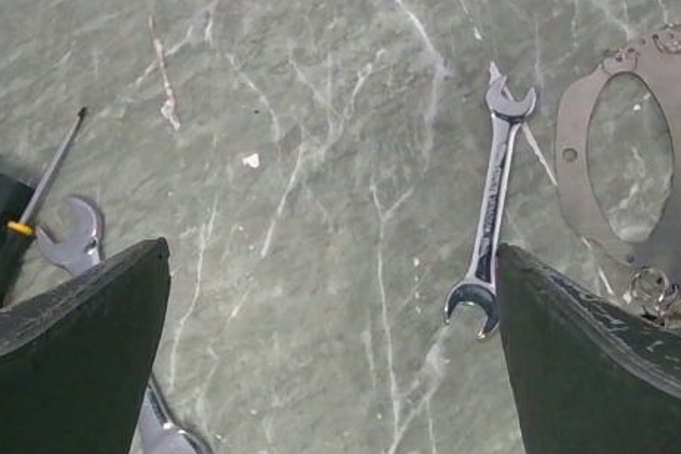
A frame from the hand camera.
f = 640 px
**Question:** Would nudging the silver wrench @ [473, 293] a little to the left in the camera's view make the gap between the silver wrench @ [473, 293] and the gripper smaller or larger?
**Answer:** smaller

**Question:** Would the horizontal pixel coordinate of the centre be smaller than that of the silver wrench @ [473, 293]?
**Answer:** yes

